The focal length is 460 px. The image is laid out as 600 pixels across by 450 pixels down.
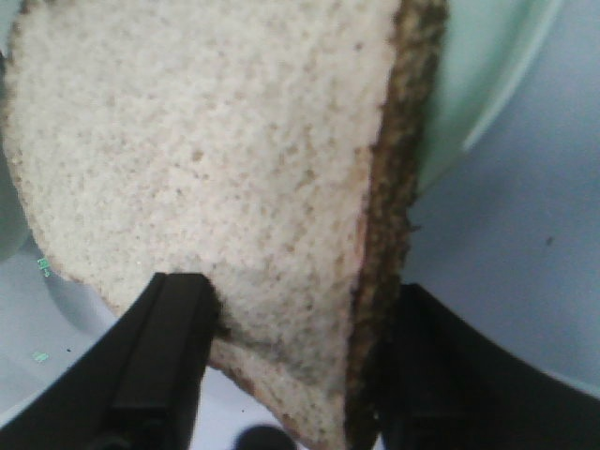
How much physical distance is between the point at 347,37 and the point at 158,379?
6.5 centimetres

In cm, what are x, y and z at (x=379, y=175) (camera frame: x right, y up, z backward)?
(1.4, 0.5, -7.9)

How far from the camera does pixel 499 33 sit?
83 millimetres

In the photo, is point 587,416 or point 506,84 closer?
point 587,416

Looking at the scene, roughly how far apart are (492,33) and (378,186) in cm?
3.4

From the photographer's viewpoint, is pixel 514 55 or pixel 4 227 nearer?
pixel 514 55

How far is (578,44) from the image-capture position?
0.083 meters

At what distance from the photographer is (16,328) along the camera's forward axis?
324 mm

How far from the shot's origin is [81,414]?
0.070 metres

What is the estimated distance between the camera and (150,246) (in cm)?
12.4

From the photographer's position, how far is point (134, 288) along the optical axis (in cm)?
13.3

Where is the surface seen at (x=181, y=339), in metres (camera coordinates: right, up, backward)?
(-0.022, -0.026, -0.087)

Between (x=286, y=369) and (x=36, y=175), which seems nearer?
(x=286, y=369)

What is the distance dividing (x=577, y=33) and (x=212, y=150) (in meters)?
0.073

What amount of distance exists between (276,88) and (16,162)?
4.49 inches

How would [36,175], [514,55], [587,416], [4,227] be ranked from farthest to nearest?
[4,227], [36,175], [514,55], [587,416]

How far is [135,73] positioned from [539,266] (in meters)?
0.103

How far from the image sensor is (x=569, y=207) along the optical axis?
0.093 m

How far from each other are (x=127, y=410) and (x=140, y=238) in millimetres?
61

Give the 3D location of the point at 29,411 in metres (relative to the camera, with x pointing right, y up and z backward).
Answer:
(-0.041, -0.031, -0.070)

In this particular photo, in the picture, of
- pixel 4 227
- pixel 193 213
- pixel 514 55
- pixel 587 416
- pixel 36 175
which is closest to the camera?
pixel 587 416

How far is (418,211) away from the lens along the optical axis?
0.113 metres

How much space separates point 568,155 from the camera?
0.296ft
